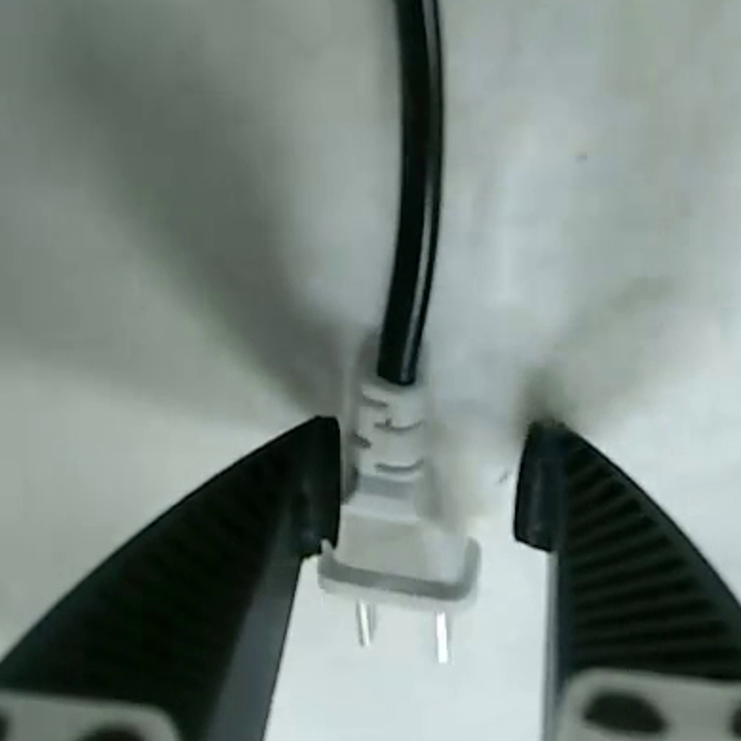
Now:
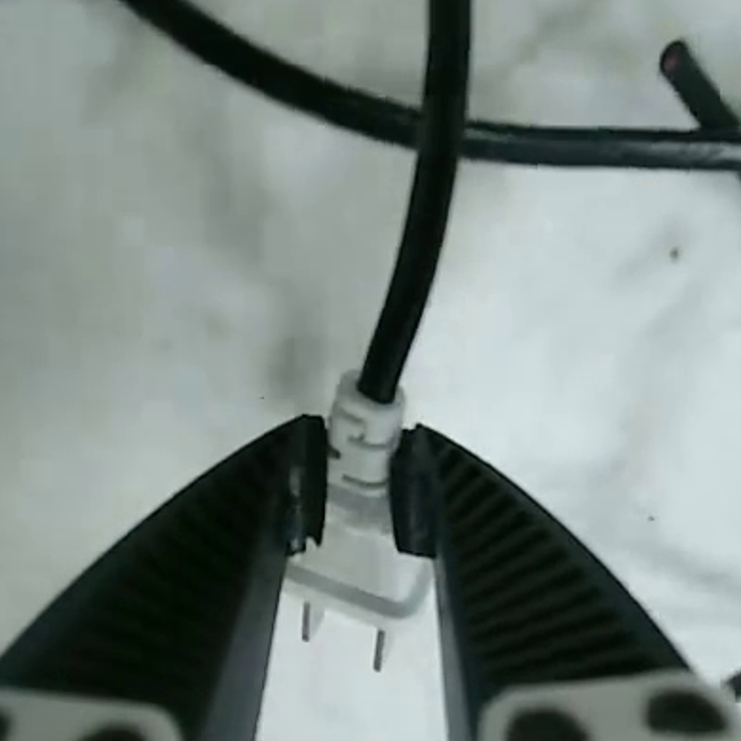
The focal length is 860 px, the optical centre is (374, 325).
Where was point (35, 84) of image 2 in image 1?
out of view
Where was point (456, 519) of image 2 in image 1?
on the gripper
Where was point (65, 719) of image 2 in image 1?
on the gripper
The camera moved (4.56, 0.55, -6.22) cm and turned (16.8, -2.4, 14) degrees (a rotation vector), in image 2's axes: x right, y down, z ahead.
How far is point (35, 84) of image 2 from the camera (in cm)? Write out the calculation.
In image 1: out of view, so can't triangulate
Depth by eye: about 12.2 cm
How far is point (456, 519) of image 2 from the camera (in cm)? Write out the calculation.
In image 1: it moves with the camera, so can't triangulate
Depth by eye: about 10.8 cm
